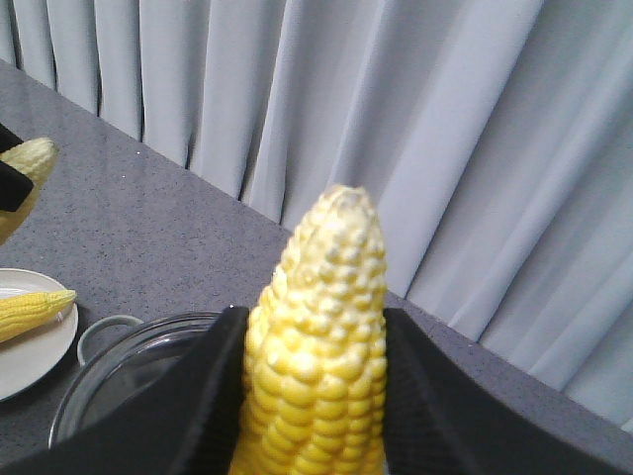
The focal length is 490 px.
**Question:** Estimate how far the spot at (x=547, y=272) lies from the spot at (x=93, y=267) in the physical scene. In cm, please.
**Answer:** around 61 cm

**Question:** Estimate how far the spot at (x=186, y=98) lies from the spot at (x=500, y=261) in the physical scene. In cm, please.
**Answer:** around 56 cm

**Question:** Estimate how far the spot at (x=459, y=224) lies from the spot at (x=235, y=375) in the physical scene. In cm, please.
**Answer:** around 62 cm

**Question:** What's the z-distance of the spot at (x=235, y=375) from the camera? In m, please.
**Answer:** around 0.10 m

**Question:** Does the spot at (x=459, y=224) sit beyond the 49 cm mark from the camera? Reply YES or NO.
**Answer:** YES

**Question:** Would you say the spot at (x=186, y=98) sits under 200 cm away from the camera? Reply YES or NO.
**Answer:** YES

